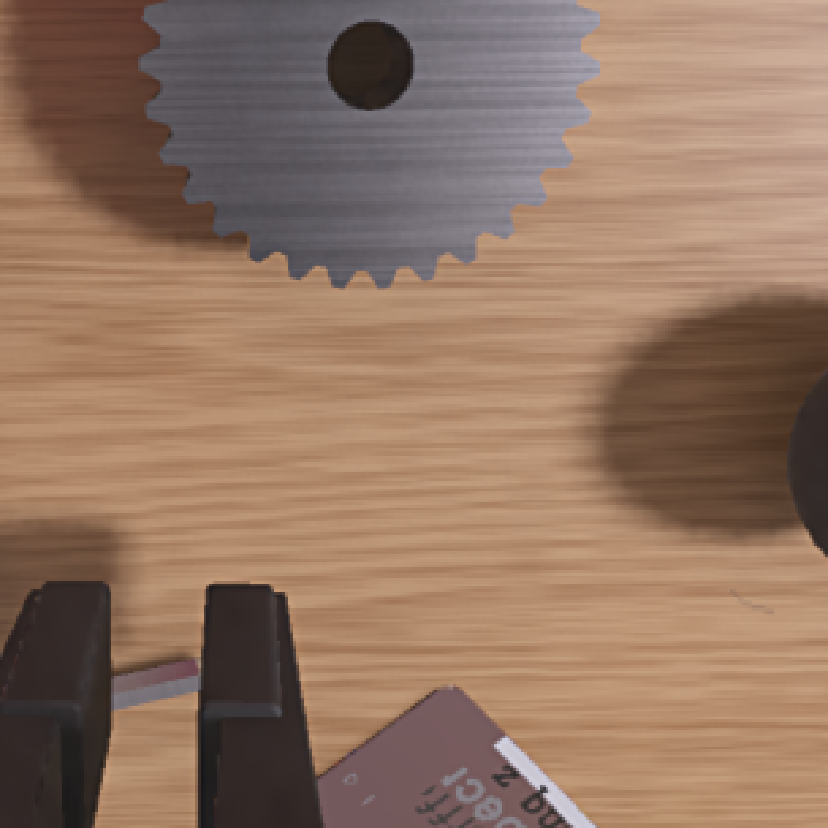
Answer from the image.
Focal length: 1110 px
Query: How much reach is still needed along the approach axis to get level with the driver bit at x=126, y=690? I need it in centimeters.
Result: 2.0
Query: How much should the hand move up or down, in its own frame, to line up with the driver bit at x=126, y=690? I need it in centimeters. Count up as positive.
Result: -1.8
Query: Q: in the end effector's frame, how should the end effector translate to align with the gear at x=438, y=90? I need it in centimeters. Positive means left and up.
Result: -3.5, +7.6
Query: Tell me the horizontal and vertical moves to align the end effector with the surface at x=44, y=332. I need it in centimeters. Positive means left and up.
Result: +1.7, +4.1
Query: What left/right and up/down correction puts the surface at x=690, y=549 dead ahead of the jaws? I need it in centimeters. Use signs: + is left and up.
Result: -8.3, +0.4
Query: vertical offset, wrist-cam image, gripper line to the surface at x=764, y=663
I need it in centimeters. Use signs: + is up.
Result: -1.7
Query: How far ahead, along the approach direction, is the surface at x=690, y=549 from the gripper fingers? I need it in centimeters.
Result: 2.4
